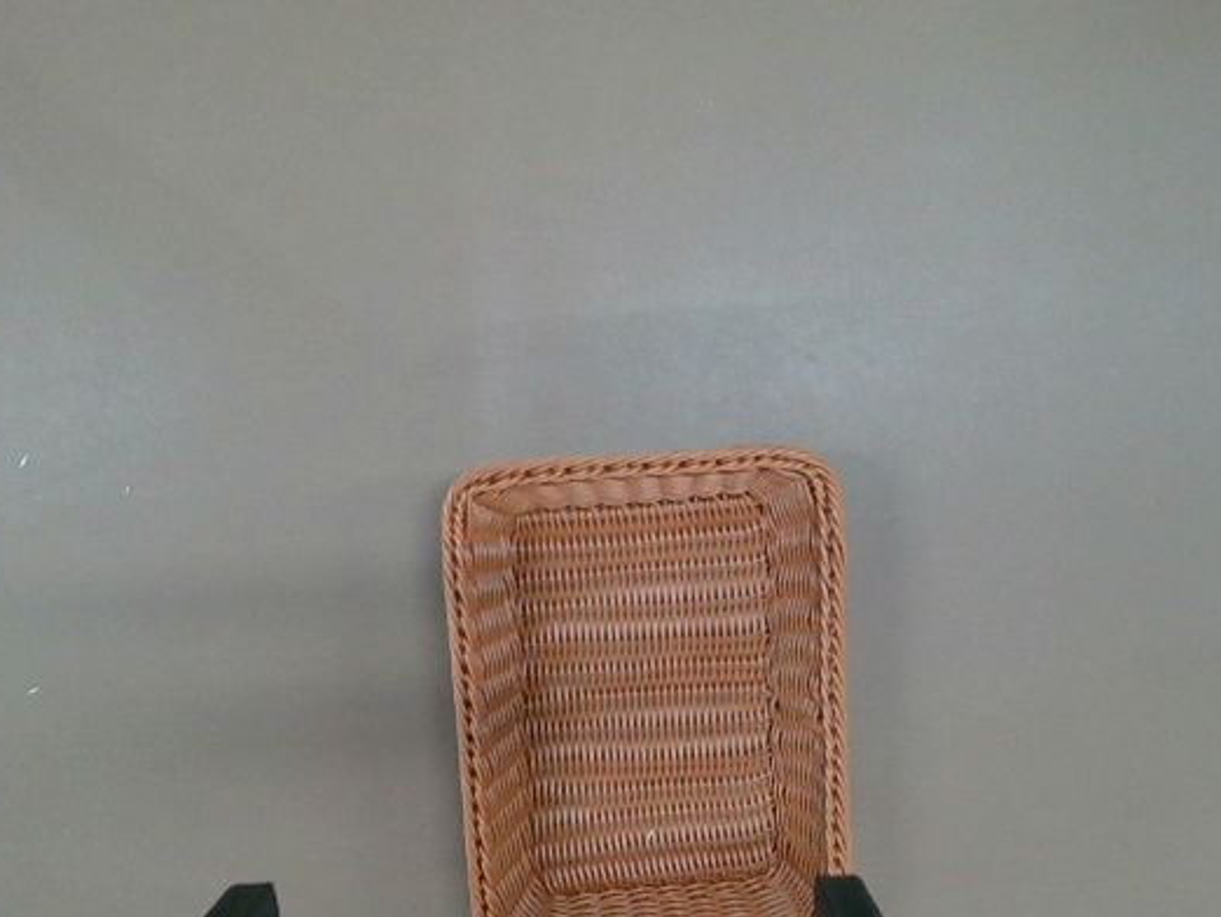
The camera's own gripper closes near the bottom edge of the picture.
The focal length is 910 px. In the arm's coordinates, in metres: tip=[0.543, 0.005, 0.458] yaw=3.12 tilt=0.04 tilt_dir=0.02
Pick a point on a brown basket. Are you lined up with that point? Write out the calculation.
Brown basket: at (646, 602)
Where the gripper would land: (616, 575)
Error right in the picture ≈ 0.019 m
Error up in the picture ≈ -0.019 m
Picture right, in the arm's axes = (cos(yaw), sin(yaw)) = (cos(3.12), sin(3.12)) = (-1.000, 0.022)
Picture up, in the arm's axes = (-sin(yaw), cos(yaw)) = (-0.022, -1.000)
Move = error right · picture right + error up · picture up = 0.019 · (-1.000, 0.022) + (-0.019) · (-0.022, -1.000) = (-0.019, 0.019) m
New position = tip + move = (0.543, 0.005) + (-0.019, 0.019) = (0.524, 0.024) m
Distance to move = √((-0.019)² + 0.019²) = 0.027 m
Lined up (within 0.02 m)? 0.027 ≥ 0.02, so no
